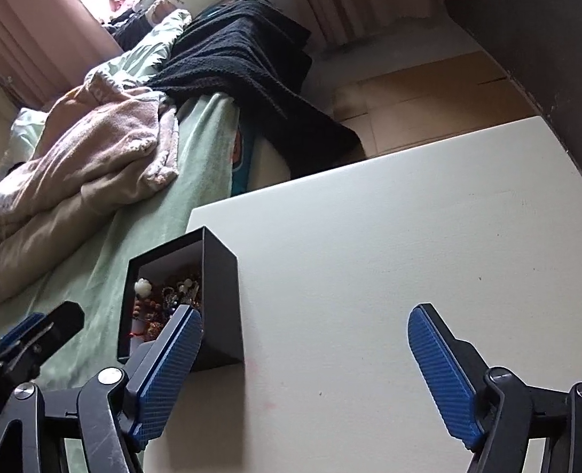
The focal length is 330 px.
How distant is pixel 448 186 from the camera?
0.274m

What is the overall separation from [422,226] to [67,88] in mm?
2210

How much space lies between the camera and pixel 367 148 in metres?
0.984

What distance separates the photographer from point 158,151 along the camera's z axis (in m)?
0.529

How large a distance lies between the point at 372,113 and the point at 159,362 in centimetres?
112.8

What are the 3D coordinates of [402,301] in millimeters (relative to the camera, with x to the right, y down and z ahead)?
(85, 50, 240)

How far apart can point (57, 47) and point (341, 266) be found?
207.4cm

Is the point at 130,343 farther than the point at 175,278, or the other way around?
the point at 175,278

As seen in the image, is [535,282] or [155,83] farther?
[155,83]

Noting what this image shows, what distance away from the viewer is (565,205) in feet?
0.670

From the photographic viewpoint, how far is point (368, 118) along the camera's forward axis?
3.476 ft

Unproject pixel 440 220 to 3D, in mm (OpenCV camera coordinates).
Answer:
(128, -13, 261)

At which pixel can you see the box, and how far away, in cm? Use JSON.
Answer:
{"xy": [221, 299], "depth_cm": 27.5}

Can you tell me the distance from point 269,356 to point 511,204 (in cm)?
24.2

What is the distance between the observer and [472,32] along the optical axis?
1.040m

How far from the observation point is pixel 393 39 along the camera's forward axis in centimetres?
129.5

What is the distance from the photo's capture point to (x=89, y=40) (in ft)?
4.331

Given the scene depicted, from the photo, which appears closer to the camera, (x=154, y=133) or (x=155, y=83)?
(x=154, y=133)
